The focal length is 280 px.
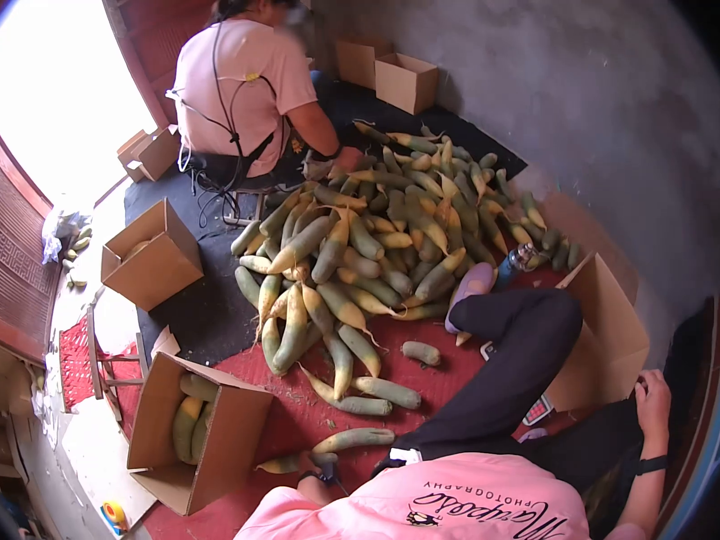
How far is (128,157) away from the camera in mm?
1144

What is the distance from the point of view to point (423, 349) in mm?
782

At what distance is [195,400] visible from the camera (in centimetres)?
56.3

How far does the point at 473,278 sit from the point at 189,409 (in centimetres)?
91.4

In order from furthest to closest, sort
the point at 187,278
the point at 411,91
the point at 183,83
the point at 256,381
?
1. the point at 411,91
2. the point at 187,278
3. the point at 256,381
4. the point at 183,83

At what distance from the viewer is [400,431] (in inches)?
27.81

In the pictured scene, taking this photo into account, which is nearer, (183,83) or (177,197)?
(183,83)

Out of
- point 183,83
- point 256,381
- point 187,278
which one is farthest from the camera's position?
point 187,278

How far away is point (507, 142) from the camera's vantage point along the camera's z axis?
1384mm

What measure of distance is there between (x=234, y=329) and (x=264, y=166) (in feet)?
1.799

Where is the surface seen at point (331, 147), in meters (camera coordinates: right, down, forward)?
(-0.086, -0.379, 0.792)

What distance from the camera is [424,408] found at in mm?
751

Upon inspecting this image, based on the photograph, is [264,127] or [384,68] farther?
[384,68]

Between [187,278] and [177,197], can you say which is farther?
[177,197]

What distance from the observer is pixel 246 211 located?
1.163 metres

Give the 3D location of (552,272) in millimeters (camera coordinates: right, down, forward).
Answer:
(797, 10, 944)

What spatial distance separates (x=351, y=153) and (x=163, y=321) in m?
0.983

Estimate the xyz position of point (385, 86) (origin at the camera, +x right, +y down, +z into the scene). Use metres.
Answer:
(0.178, -1.189, 1.508)

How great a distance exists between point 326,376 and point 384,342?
0.710 ft

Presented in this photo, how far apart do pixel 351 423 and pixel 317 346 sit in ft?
0.873

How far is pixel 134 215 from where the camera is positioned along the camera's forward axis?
3.917 ft

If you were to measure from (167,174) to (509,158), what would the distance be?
2.116 metres

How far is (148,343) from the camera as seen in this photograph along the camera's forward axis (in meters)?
0.831
